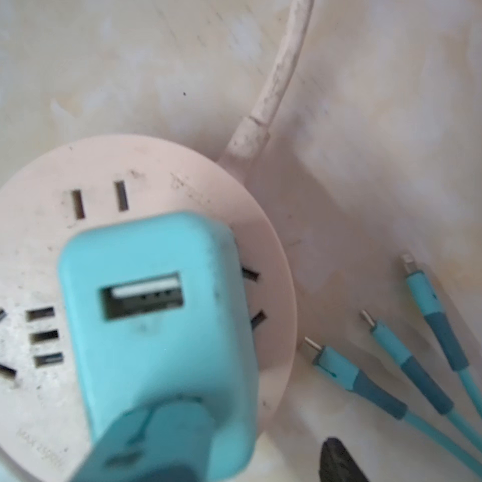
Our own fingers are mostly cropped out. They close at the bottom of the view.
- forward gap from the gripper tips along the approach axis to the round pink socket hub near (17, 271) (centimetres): 2.7
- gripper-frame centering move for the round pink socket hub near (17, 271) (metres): 0.067 left; 0.042 up
